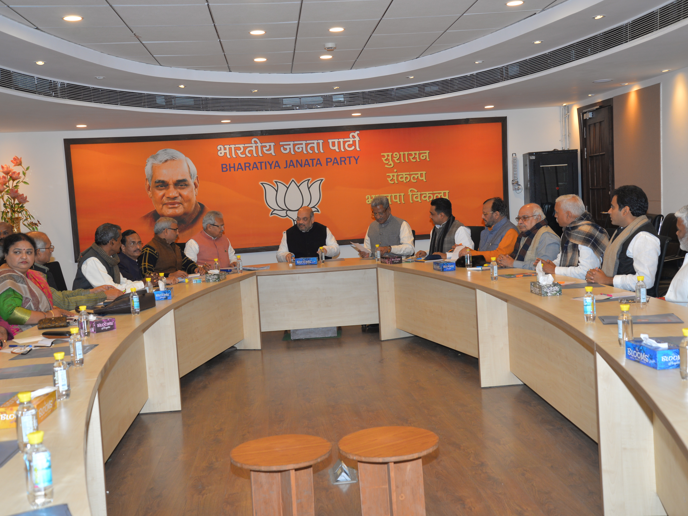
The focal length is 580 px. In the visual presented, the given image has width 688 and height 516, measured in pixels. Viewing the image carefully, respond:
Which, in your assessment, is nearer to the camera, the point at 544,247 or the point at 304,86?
the point at 544,247

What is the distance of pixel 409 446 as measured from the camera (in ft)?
7.45

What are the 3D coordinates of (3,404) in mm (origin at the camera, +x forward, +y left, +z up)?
(1974, 1157, -499)

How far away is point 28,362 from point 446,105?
281 inches

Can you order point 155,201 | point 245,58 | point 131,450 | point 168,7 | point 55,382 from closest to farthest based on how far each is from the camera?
point 55,382
point 131,450
point 168,7
point 245,58
point 155,201

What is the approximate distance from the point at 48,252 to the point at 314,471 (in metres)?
3.42

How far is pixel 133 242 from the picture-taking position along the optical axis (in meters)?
5.45

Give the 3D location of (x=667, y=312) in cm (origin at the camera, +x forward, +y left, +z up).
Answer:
(291, -164, -28)

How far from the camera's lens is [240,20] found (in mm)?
5184

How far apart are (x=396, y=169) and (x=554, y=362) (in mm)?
6063

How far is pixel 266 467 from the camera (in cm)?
216

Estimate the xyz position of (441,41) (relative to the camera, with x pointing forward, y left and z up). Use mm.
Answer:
(6338, -1074, 2388)

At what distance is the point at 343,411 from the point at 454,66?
4704mm

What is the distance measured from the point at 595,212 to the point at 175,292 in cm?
654

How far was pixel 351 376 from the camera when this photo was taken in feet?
16.6

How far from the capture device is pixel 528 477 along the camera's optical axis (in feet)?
9.90

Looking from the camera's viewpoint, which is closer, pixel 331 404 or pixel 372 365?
pixel 331 404

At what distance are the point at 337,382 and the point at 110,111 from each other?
15.7ft

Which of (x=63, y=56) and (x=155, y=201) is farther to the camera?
(x=155, y=201)

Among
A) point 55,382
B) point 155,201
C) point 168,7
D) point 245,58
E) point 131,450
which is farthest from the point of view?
point 155,201

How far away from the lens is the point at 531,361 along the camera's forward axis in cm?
414

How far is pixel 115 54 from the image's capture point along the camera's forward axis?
6.10 m

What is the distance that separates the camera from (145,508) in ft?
9.62
